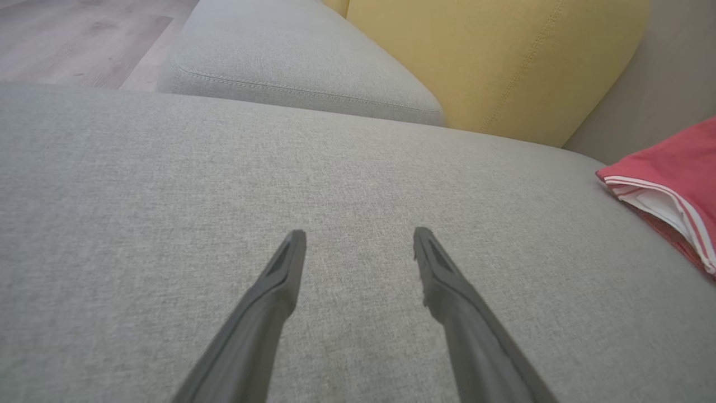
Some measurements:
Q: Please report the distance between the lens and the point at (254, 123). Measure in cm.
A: ~25.3 centimeters
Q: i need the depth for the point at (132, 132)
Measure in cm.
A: ~19.6 centimeters
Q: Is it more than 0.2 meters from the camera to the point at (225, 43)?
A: yes
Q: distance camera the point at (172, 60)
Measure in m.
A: ~0.427 meters
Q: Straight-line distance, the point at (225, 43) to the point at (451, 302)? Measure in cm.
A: ~56.5 centimeters
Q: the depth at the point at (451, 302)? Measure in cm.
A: ~7.4 centimeters
